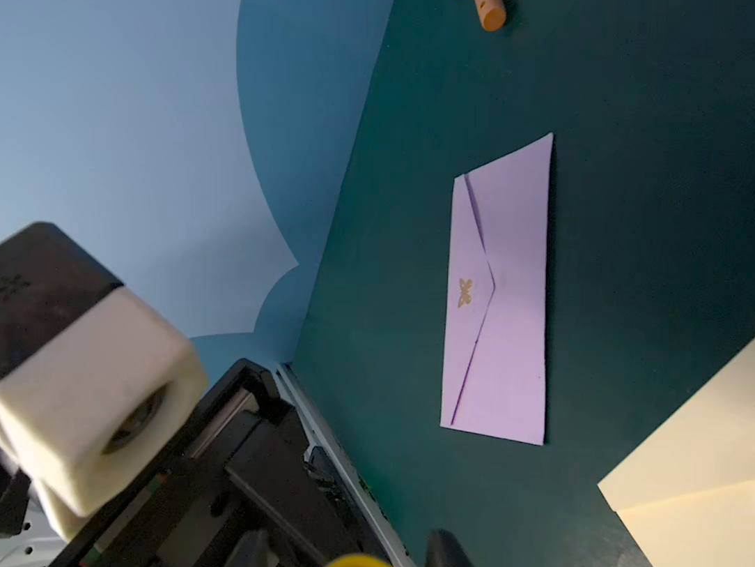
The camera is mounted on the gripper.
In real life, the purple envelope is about 0.218 m long.
